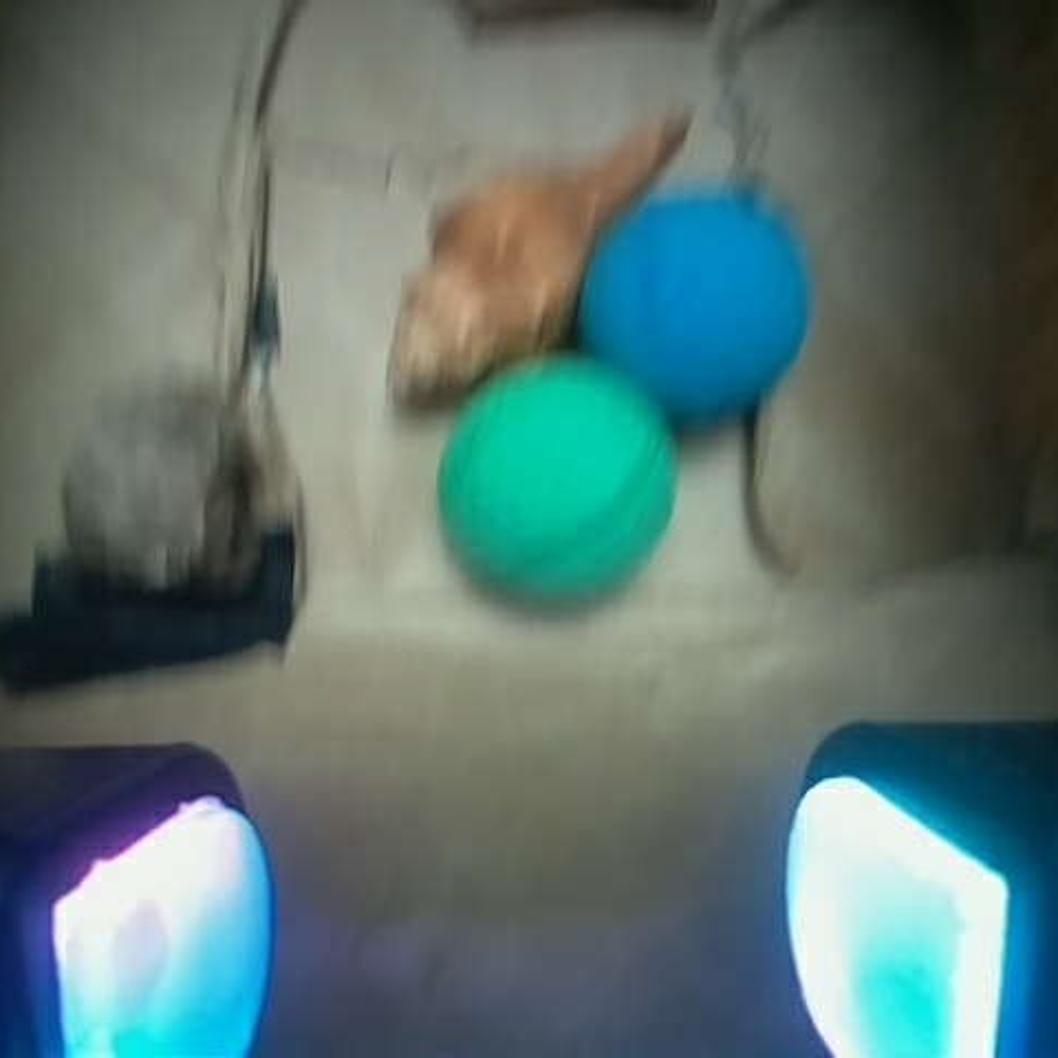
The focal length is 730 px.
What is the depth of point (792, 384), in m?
0.145
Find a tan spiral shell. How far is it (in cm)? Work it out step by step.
Location: (510, 263)
Endpoints: (450, 203), (581, 281)
Apparent size = sqrt((581 - 450)^2 + (281 - 203)^2) = 152 px
True size: about 2.6 cm
Distance from the camera = focal length * true size / apparent size = 730 * 2.6 / 152 = 12.5 cm
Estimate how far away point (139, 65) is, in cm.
13.6
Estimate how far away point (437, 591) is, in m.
0.136
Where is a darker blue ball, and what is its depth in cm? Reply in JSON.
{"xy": [695, 298], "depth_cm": 11.5}
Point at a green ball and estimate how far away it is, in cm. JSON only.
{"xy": [554, 483], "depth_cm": 11.0}
